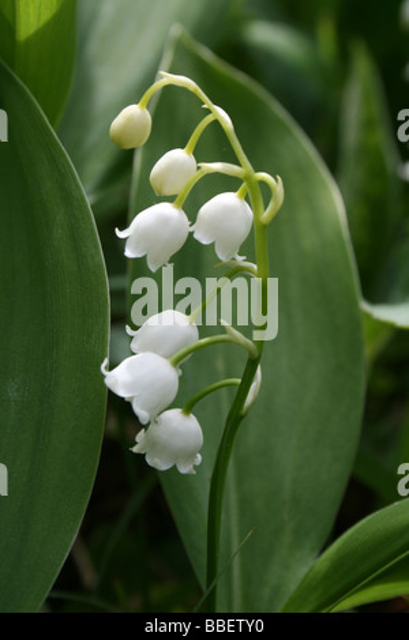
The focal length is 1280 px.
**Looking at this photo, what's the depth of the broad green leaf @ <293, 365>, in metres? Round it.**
0.18 m.

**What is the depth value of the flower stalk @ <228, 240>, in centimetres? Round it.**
14 cm.

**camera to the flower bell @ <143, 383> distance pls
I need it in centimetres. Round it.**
14 cm.

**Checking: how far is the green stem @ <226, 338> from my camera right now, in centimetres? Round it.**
14 cm.

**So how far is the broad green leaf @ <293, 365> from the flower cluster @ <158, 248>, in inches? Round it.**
2 in.

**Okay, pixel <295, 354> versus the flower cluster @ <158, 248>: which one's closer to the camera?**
The flower cluster @ <158, 248>.

